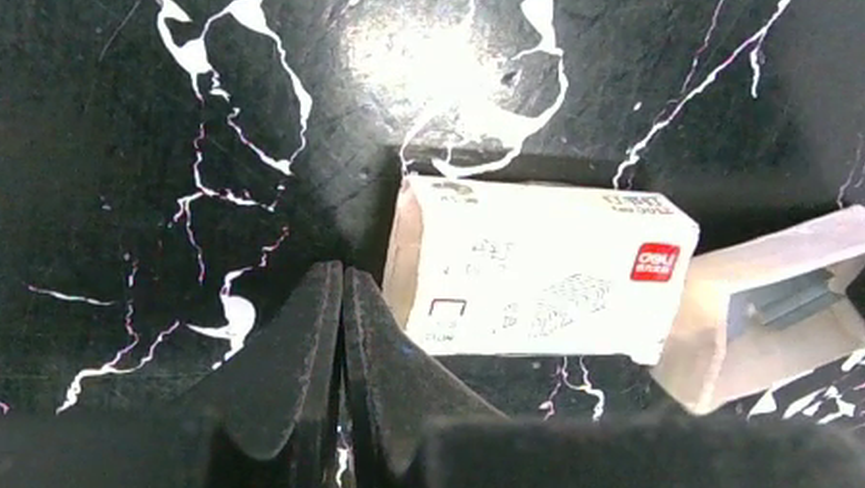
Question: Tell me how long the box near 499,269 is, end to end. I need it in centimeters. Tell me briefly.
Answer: Roughly 5.6 cm.

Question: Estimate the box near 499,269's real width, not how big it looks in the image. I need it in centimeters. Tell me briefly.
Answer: Just about 3.2 cm.

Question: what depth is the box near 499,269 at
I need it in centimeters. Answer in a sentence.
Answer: I'd say 13.5 cm.

